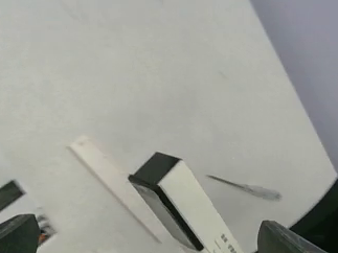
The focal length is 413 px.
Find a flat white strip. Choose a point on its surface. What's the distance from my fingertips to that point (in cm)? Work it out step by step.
Where the fingertips would meet: at (146, 227), depth ≈ 14.9 cm
Flat white strip: at (110, 176), depth ≈ 45.1 cm
Ahead = object depth - fingertip depth = 45.1 - 14.9 = 30.2 cm
Right of the fingertips ≈ -4.9 cm
Down from the fingertips ≈ -2.2 cm
Total distance = sqrt(ahead^2 + right^2 + down^2) = sqrt(30.2^2 + (-4.9)^2 + (-2.2)^2) = 30.7 cm
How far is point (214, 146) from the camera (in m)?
0.574
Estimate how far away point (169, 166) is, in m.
0.205
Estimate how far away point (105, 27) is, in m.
0.510
